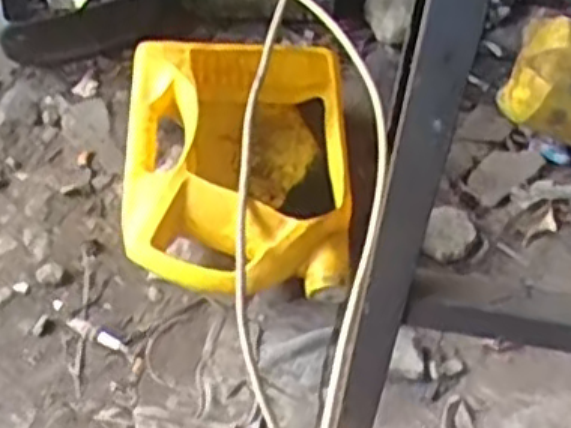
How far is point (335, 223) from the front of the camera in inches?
34.73

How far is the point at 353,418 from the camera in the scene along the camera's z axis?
0.698 meters

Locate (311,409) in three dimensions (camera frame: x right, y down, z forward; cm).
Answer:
(2.5, 18.4, 85.5)

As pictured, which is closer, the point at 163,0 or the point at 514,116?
the point at 514,116

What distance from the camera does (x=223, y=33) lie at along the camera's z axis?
114.0 centimetres

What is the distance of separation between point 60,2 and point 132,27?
0.116 meters

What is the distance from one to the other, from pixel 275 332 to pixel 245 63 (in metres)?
0.310

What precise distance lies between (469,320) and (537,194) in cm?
47.2

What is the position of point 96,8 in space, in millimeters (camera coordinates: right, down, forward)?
(-241, -263, 1164)

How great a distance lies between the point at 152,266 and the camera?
2.919ft

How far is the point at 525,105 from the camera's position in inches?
39.09

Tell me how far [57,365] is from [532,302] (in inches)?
19.37

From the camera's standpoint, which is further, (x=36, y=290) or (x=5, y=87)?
(x=5, y=87)

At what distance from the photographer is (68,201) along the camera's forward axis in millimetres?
1004

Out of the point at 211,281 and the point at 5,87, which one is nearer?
the point at 211,281

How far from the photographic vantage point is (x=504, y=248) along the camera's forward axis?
3.156 ft

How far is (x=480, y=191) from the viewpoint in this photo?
1.014 metres

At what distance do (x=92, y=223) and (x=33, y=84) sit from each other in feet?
0.705

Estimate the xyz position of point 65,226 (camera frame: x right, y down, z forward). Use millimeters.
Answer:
(-238, 13, 985)

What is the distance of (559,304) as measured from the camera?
585 millimetres

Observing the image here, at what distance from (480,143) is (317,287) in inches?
11.98

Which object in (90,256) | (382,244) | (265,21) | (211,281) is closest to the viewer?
(382,244)

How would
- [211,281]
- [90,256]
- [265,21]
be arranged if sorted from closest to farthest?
[211,281] < [90,256] < [265,21]
